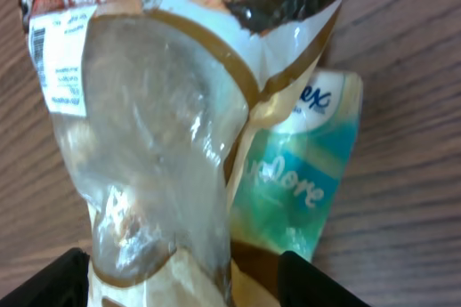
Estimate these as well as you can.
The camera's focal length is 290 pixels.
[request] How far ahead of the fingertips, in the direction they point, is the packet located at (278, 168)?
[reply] 1.7 cm.
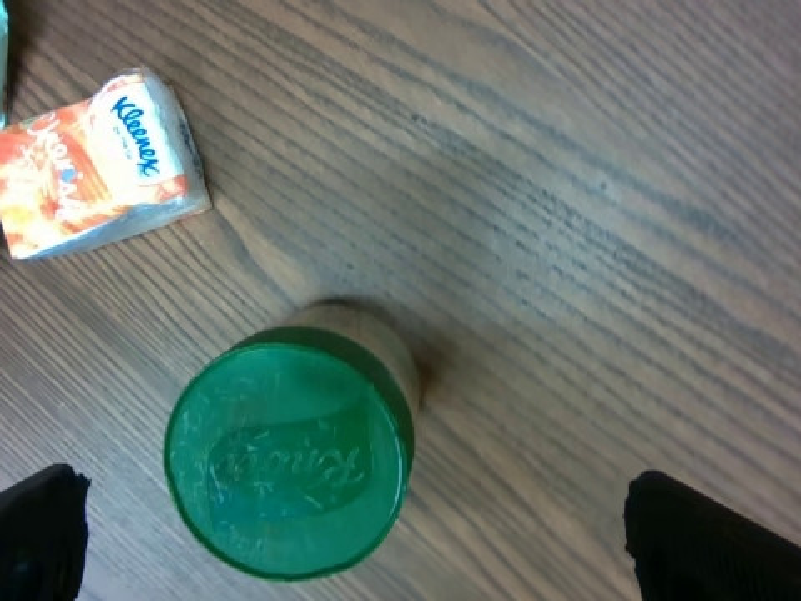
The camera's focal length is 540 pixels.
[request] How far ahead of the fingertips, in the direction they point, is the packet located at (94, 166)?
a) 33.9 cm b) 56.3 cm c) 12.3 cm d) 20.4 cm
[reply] c) 12.3 cm
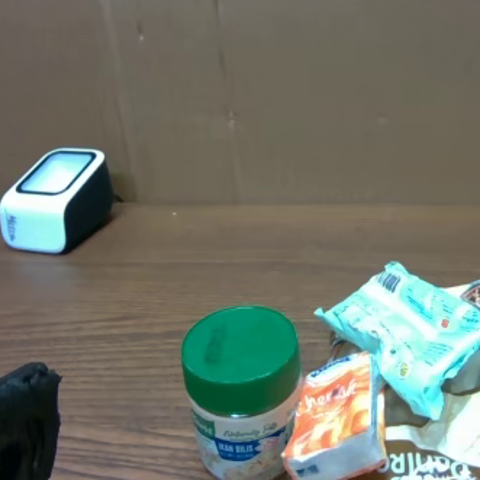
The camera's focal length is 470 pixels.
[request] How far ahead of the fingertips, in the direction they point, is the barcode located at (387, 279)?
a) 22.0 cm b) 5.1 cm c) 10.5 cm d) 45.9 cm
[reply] a) 22.0 cm
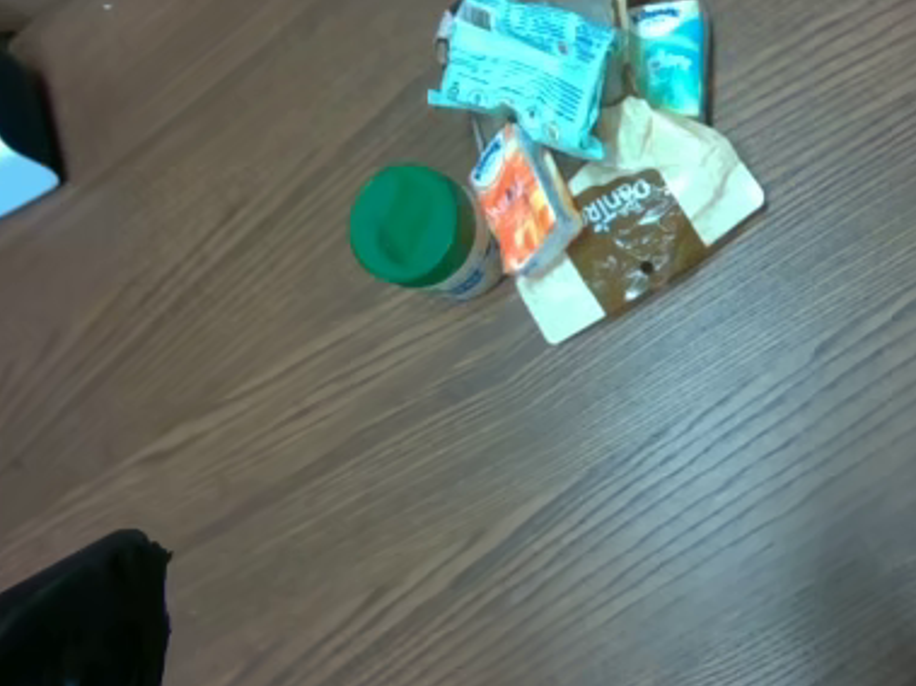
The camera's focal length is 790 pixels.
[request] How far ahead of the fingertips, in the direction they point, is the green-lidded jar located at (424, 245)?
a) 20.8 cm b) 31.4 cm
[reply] b) 31.4 cm
